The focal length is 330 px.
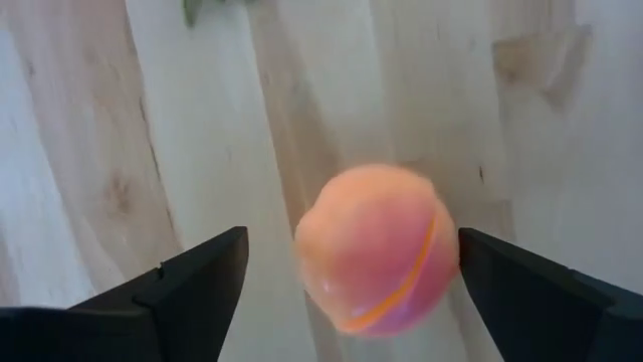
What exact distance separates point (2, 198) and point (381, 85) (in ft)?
0.523

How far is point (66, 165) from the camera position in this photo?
0.435ft

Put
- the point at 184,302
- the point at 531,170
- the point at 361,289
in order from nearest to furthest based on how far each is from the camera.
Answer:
1. the point at 184,302
2. the point at 361,289
3. the point at 531,170

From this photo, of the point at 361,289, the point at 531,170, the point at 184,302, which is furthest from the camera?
the point at 531,170

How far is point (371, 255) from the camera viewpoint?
0.302 ft

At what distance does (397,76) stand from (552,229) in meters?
0.084

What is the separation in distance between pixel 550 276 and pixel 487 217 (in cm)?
5.7

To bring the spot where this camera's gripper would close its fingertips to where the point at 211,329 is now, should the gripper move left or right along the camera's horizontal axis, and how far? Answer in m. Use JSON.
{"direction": "left", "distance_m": 0.038}

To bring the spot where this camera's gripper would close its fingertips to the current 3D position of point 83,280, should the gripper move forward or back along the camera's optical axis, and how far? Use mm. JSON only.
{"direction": "forward", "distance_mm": 28}

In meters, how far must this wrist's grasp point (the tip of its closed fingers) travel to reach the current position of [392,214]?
0.020

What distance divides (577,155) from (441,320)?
0.270ft

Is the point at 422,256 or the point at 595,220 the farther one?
the point at 595,220

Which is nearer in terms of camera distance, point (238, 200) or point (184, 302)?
point (184, 302)

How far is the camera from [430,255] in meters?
0.095

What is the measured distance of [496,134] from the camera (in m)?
0.122

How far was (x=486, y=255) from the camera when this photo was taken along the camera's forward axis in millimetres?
90

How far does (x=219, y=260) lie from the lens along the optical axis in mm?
83

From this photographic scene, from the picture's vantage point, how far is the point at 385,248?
0.303ft

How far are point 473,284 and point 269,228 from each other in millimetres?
75

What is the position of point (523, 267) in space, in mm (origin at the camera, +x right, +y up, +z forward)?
(47, -20, 76)

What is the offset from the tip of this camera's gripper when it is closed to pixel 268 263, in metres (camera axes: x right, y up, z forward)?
(-0.033, -0.013, 0.022)

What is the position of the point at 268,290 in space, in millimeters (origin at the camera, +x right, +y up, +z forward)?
(-23, -44, 133)

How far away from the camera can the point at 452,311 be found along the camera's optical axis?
13.2 centimetres

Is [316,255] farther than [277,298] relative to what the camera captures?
No

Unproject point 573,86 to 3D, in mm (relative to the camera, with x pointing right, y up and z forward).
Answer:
(92, 35, 119)

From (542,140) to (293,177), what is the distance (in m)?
0.095

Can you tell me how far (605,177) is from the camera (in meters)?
0.122
